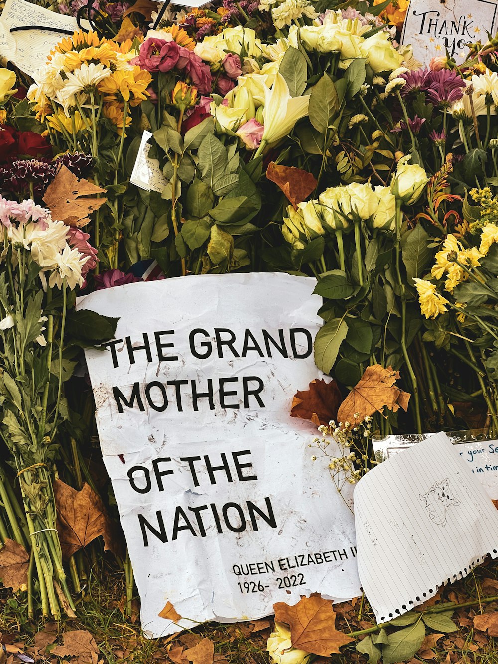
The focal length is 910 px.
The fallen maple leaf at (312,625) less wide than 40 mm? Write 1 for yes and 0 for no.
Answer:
0
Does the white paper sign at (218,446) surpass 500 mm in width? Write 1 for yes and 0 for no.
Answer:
0
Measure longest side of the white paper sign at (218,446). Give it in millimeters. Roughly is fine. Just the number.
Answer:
417
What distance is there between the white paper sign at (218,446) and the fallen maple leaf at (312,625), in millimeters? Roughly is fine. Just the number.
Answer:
235
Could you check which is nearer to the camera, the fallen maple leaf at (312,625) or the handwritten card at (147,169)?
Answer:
fallen maple leaf
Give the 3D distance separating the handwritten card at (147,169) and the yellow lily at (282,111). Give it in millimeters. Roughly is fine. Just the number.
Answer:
189
